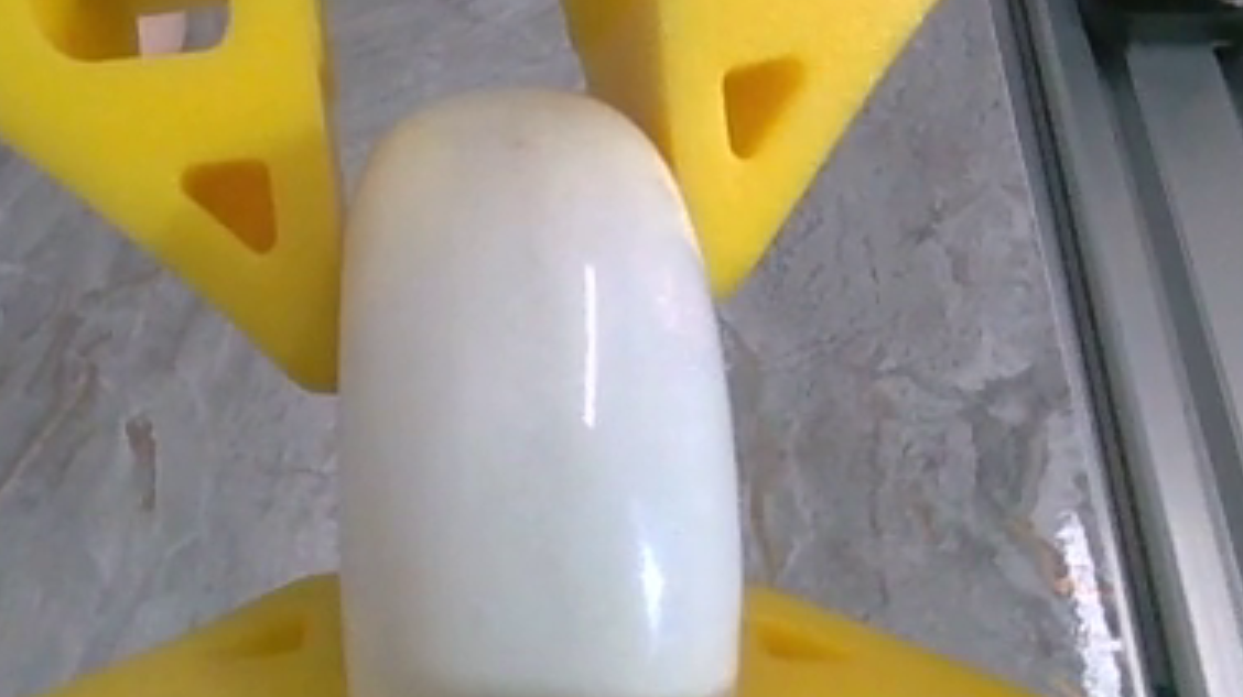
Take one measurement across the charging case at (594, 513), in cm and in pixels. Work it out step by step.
Actual size ≈ 1.9 cm
Edges: (342, 513), (738, 513)
Size in the image = 738 - 342 = 396 px
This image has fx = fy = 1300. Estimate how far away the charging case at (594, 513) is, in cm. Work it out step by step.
Depth = focal length · actual size / size in the image = 1300 · 1.9 / 396 = 6.2 cm
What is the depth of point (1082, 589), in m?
0.241
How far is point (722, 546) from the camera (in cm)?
6.2
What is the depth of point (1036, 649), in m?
0.235
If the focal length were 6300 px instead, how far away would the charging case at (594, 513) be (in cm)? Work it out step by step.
Depth = focal length · actual size / size in the image = 6300 · 1.9 / 396 = 30.2 cm
